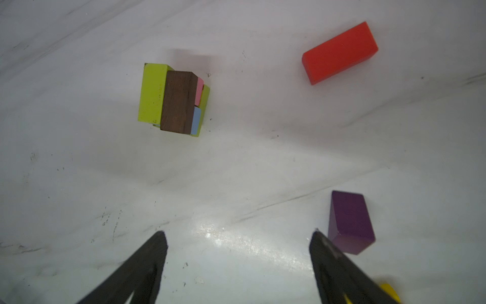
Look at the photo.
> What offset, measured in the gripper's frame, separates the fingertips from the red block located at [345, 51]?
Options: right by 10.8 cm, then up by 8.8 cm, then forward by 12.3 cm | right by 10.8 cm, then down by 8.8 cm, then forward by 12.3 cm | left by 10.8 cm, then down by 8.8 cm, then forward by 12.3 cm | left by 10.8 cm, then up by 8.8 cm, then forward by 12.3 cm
right by 10.8 cm, then up by 8.8 cm, then forward by 12.3 cm
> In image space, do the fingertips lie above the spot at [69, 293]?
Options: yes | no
yes
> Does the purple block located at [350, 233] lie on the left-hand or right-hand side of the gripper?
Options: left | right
right
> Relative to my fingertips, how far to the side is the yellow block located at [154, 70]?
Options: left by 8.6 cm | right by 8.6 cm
left by 8.6 cm
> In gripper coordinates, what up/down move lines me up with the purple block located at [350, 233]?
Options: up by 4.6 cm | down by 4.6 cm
down by 4.6 cm
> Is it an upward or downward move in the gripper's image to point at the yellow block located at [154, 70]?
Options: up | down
up
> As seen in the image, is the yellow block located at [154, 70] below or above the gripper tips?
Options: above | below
above
